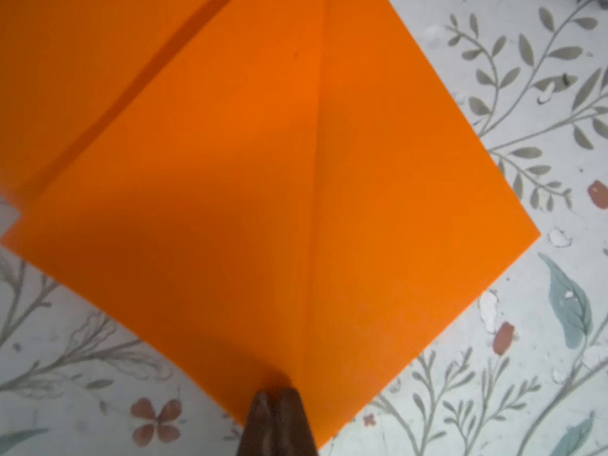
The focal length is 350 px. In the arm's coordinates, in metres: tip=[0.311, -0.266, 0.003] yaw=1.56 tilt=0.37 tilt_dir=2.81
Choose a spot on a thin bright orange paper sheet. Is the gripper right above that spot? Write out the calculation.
Thin bright orange paper sheet: at (174, 73)
Going straight down, the gripper lands at: (275, 406)
Gap right in the picture ≈ -0.023 m
Gap up in the picture ≈ 0.081 m
Picture right, in the arm's axes = (cos(yaw), sin(yaw)) = (cos(1.56), sin(1.56)) = (0.011, 1.000)
Picture up, in the arm's axes = (-sin(yaw), cos(yaw)) = (-1.000, 0.011)
Move = gap right * picture right + gap up * picture up = -0.023 * (0.011, 1.000) + 0.081 * (-1.000, 0.011) = (-0.081, -0.022) m
Target = tip + move = (0.311, -0.266) + (-0.081, -0.022) = (0.230, -0.288) m
Length of the move = sqrt((-0.081)^2 + (-0.022)^2) = 0.084 m
Lined up (within 0.02 m)? 0.084 >= 0.02, so no
